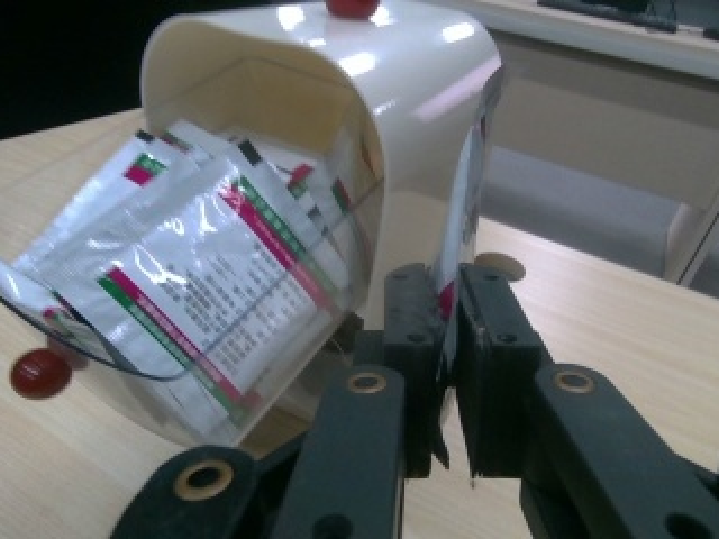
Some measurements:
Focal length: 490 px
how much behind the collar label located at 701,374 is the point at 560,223 no collar label in view
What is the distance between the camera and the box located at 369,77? 0.173 m
